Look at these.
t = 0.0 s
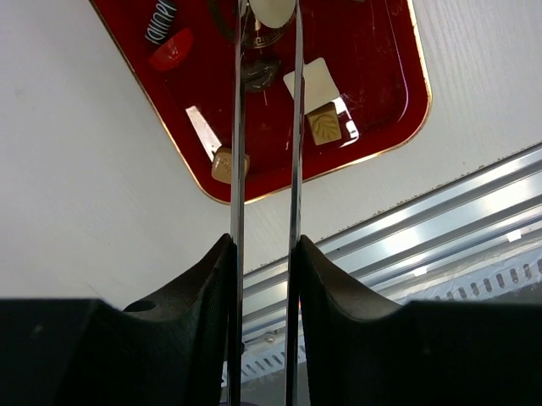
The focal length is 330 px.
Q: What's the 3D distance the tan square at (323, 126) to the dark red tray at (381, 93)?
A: 4.7 cm
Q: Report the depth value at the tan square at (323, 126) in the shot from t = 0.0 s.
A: 22.0 cm
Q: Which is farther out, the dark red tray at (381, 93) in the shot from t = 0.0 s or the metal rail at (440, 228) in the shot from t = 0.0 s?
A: the metal rail
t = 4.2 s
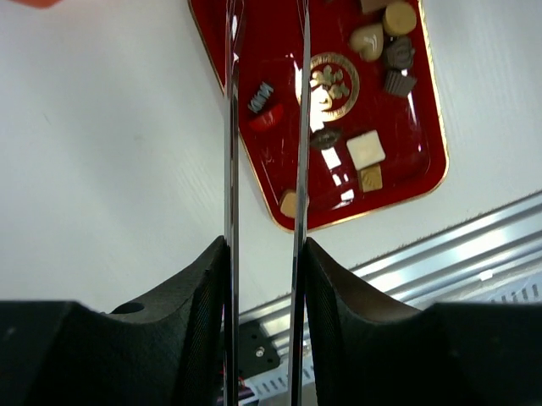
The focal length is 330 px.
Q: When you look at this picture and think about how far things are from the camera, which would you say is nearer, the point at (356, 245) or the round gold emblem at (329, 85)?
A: the round gold emblem at (329, 85)
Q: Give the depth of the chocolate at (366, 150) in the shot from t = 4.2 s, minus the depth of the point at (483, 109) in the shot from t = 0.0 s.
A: 6.2 cm
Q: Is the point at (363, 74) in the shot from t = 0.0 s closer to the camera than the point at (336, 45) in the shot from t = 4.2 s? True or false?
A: true
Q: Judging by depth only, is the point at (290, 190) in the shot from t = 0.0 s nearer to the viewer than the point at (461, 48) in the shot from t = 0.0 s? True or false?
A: false
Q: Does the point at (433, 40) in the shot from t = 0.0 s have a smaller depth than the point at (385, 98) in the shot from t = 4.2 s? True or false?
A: true
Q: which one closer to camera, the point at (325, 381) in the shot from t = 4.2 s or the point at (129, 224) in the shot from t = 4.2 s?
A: the point at (325, 381) in the shot from t = 4.2 s
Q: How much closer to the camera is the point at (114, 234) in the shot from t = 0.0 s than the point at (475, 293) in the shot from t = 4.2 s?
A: 7.2 cm
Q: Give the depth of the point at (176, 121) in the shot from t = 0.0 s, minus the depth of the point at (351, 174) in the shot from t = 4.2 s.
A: -8.5 cm
